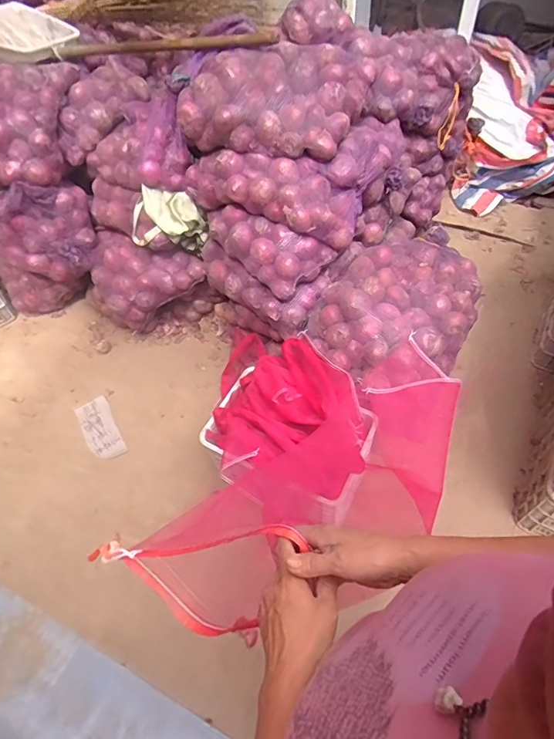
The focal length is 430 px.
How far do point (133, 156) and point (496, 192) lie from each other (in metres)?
1.77

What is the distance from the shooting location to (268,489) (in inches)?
51.33

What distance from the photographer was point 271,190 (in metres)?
1.33

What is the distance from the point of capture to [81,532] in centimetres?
155.0

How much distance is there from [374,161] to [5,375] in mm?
1751

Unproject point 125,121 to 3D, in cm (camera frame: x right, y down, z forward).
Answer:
(-57.5, -94.1, 166.2)

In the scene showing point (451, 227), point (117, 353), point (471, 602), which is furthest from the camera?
point (451, 227)

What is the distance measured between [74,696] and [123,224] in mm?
1594

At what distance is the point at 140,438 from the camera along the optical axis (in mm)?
1753

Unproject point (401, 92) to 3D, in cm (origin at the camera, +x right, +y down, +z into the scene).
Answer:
(42.7, -94.6, 147.0)

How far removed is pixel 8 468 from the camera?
5.615 ft

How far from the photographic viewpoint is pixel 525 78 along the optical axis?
2183 mm

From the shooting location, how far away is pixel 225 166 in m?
1.40

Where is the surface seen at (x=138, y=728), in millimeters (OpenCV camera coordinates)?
(-386, 1003, 1211)

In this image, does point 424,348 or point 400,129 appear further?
point 400,129

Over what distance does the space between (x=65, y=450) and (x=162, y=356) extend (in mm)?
549

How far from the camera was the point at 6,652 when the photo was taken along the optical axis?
134.1 cm

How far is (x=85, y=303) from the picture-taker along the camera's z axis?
2.11 m

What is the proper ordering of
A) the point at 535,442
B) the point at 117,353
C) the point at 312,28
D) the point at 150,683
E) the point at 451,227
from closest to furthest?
the point at 150,683, the point at 312,28, the point at 535,442, the point at 117,353, the point at 451,227

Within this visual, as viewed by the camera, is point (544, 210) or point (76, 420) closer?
point (76, 420)

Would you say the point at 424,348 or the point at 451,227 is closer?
the point at 424,348

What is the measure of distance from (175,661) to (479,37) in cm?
275.5

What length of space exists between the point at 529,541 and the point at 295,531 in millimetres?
243
